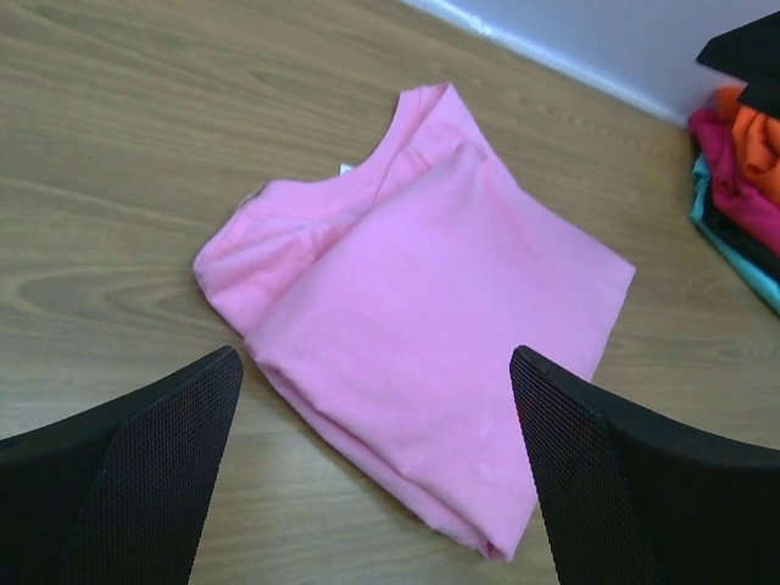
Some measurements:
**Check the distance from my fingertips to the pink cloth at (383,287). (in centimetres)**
The fingertips are 12.9cm from the pink cloth at (383,287).

